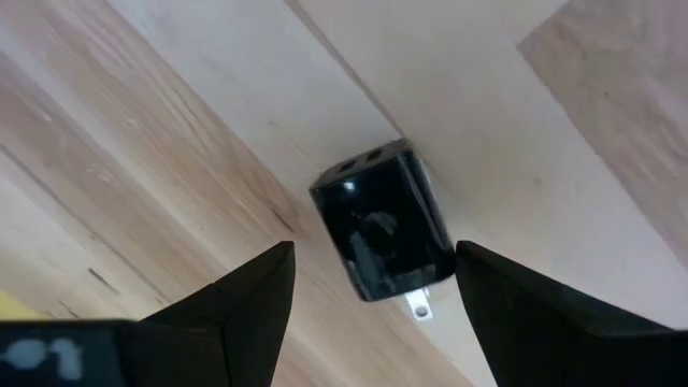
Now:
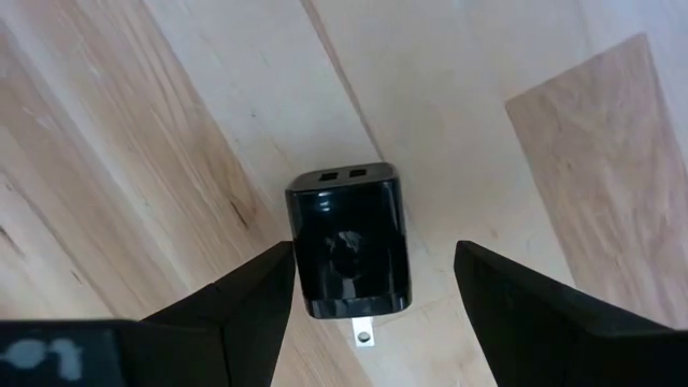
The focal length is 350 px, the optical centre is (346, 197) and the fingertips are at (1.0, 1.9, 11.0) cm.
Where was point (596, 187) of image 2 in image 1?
[644, 107]
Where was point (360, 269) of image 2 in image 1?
[394, 246]
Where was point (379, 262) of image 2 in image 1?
[411, 236]
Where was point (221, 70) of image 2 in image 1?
[233, 90]
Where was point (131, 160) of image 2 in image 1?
[180, 194]
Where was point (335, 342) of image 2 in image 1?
[398, 319]
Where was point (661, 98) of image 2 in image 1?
out of view
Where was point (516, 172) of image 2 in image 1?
[546, 114]
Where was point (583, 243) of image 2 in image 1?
[642, 170]
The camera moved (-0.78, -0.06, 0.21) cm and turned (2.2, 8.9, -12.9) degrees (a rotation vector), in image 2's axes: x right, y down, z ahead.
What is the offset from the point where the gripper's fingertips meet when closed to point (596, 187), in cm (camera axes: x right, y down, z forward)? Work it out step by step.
Match in image 1: (644, 107)
Lens distortion: small
With the camera's turn undone = (644, 107) rotated by (-2.2, -8.9, 12.9) degrees = (569, 185)
Disparity in x = 569 - 596 = -27 px
Pixels from centre = 569 - 346 = 223 px
Depth = (focal length * move right - pixels from centre * move ahead) / disparity = (350 * (-0.78) - 223 * 0.21) / (-27) = (-273 - 46.83) / (-27) = -319.83 / (-27) = 11.8 cm
Right of the camera = (x - centre x) * depth / focal length = (596 - 346) * 11.8 / 350 = 8.4 cm
Down from the camera = (y - centre y) * depth / focal length = (187 - 197) * 11.8 / 350 = -0.3 cm
From the fingertips = (right, down, depth) - fingertips = (8.4, -0.3, 11.8) - (1.0, 1.9, 11.0) = (7.4, -2.2, 0.8) cm
Between the fingers? no
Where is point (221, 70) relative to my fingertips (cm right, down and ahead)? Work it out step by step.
Match in image 1: (233, 90)
Lens distortion: small
With the camera's turn undone = (233, 90) rotated by (-2.2, -8.9, 12.9) degrees = (199, 69)
Disparity in x = 199 - 221 = -22 px
Pixels from centre = 199 - 346 = -147 px
Depth = (focal length * move right - pixels from centre * move ahead) / disparity = (350 * (-0.78) - (-147) * 0.21) / (-22) = (-273 - (-30.87)) / (-22) = -242.13 / (-22) = 11.0 cm
Right of the camera = (x - centre x) * depth / focal length = (221 - 346) * 11.0 / 350 = -3.9 cm
Down from the camera = (y - centre y) * depth / focal length = (70 - 197) * 11.0 / 350 = -4.0 cm
From the fingertips = (right, down, depth) - fingertips = (-3.9, -4.0, 11.0) - (1.0, 1.9, 11.0) = (-4.9, -5.9, 0.0) cm
Between the fingers? no
